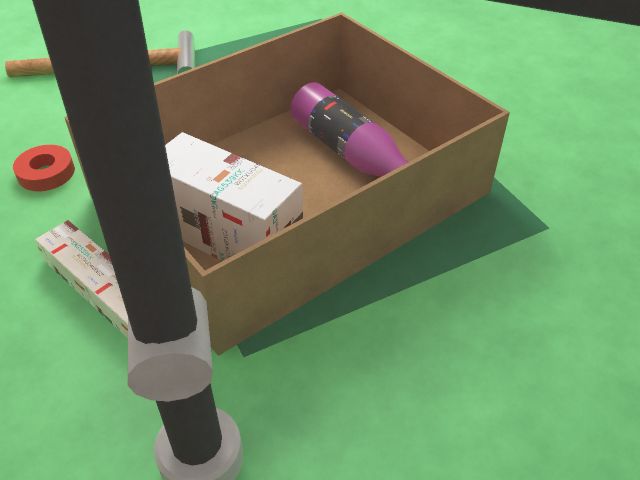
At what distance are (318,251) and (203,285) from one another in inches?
5.20

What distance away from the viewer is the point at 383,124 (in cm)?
92.8

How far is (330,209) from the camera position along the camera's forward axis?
2.093 ft

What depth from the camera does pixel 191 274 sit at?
604 millimetres

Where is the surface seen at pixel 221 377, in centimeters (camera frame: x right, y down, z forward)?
(-9.6, 13.4, 64.5)

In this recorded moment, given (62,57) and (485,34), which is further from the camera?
(485,34)

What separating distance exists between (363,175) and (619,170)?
0.334m

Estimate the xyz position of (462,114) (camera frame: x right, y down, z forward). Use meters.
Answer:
(0.173, -0.152, 0.804)

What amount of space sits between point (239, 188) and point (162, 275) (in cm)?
30.9

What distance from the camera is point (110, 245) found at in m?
0.367

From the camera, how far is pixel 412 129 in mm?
895

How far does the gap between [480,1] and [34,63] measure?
76.3cm

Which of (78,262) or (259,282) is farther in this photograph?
(78,262)

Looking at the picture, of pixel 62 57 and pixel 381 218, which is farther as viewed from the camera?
pixel 381 218

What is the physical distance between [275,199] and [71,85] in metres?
0.387

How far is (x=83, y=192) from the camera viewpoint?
834 millimetres

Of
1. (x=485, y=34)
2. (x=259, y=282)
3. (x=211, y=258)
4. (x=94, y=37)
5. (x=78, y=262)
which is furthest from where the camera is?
(x=485, y=34)

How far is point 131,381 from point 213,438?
12.9 cm

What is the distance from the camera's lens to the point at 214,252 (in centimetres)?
74.4

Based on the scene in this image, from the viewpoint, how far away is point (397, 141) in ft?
2.957

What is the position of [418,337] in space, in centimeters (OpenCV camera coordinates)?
(10.1, 10.0, 67.8)

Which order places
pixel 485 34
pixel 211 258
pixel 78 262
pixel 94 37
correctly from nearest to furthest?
pixel 94 37, pixel 78 262, pixel 211 258, pixel 485 34

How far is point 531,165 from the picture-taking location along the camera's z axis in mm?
871
